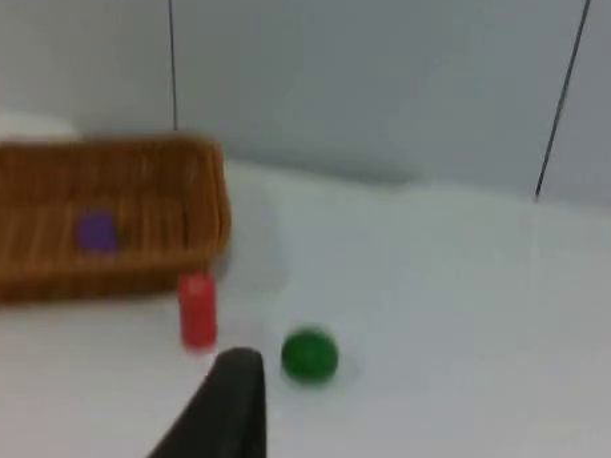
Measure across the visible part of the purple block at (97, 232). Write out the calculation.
Physical size: about 3.3 cm
Edge pixels: (77, 232), (116, 232)
Apparent size = 116 - 77 = 39 px
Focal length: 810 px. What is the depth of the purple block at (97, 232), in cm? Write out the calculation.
Distance = focal length * physical size / apparent size = 810 * 3.3 / 39 = 68.5 cm
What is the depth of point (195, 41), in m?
0.856
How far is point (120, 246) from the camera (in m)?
0.745
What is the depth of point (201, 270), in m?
0.675
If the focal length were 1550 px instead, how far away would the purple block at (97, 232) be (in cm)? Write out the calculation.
Distance = focal length * physical size / apparent size = 1550 * 3.3 / 39 = 131.2 cm
